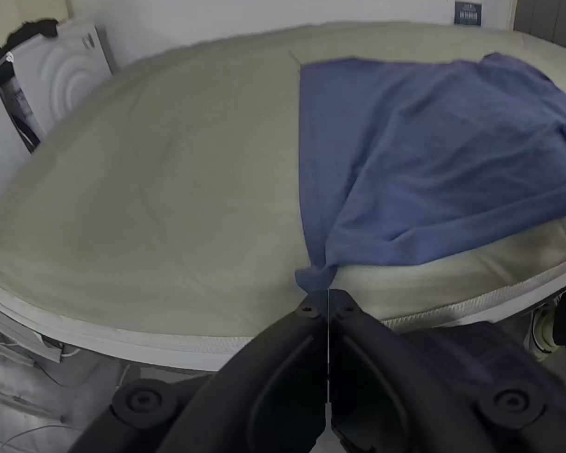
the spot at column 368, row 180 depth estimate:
10.6 inches
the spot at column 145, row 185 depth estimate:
13.6 inches
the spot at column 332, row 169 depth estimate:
11.6 inches
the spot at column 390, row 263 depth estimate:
8.8 inches
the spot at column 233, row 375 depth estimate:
2.5 inches
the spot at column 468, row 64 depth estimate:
16.4 inches
